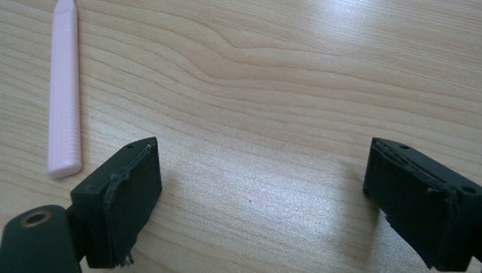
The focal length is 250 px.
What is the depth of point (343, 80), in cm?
12.8
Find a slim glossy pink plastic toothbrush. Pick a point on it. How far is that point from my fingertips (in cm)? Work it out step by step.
Where the fingertips would meet: at (260, 150), depth ≈ 11.2 cm
Slim glossy pink plastic toothbrush: at (64, 166), depth ≈ 10.0 cm
Forward = object depth − fingertip depth = 10.0 − 11.2 = -1.2 cm
Right of the fingertips ≈ -8.1 cm
Down from the fingertips ≈ 0.6 cm
Distance = √(forward² + right² + down²) = √((-1.2)² + (-8.1)² + 0.6²) = 8.2 cm
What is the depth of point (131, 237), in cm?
6.7
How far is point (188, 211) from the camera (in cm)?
9.8
